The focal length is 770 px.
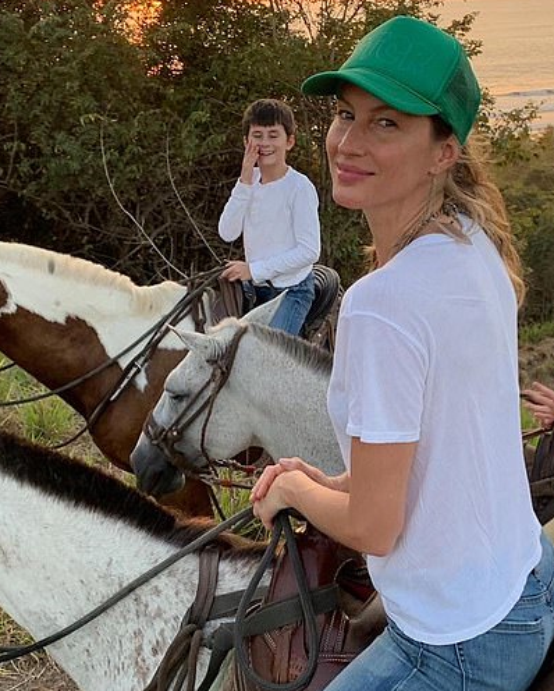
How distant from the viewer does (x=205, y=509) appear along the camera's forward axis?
5.12 metres

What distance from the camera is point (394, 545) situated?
4.84 ft

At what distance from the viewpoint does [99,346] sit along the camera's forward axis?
5.02 metres

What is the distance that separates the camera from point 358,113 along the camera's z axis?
148 centimetres

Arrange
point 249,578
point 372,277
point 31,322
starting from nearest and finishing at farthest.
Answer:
1. point 372,277
2. point 249,578
3. point 31,322

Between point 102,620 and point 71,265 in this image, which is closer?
point 102,620

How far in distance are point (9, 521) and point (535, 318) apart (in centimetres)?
2052

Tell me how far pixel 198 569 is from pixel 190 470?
164 cm

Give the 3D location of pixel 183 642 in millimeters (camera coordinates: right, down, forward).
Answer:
(-245, 777, 2019)

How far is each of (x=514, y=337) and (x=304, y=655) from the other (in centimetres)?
91

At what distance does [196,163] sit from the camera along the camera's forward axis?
40.1ft

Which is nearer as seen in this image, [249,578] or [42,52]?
[249,578]

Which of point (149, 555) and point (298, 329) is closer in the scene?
point (149, 555)

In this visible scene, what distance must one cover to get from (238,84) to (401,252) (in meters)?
11.3

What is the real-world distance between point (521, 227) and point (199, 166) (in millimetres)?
6042

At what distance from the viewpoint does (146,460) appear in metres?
3.86

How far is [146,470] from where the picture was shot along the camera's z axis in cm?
386

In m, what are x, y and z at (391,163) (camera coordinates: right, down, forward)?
(0.22, -0.34, 1.45)

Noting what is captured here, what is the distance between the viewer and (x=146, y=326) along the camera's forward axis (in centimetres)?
502

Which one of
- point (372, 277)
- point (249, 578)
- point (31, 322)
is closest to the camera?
point (372, 277)

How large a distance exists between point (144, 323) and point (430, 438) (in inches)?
150

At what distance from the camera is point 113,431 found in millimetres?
4923

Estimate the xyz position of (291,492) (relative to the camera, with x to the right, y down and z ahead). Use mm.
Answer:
(32, 324, 1701)
